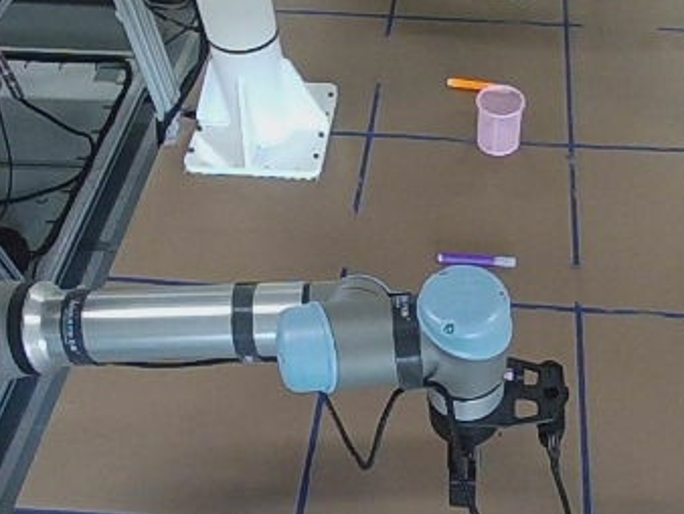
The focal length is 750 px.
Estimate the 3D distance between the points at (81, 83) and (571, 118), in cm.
205.2
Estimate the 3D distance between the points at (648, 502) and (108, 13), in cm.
116.7
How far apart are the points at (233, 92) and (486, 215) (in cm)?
50.7
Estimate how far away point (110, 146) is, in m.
2.54
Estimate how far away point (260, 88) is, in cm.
134.2
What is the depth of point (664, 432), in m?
1.11
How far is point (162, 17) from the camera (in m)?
1.33
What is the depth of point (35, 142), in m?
2.56
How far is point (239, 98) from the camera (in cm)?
134.5
